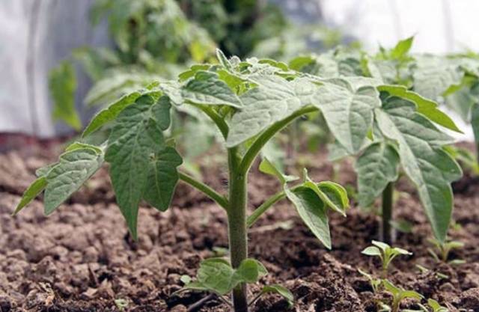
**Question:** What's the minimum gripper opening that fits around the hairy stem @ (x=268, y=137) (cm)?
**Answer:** 0.5

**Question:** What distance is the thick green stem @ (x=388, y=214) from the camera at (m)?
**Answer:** 0.795

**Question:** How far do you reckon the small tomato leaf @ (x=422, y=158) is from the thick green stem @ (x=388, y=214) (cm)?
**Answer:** 25.9

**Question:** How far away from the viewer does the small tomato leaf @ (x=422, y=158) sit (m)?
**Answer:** 0.541

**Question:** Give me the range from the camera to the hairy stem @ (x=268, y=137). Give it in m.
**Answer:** 0.583

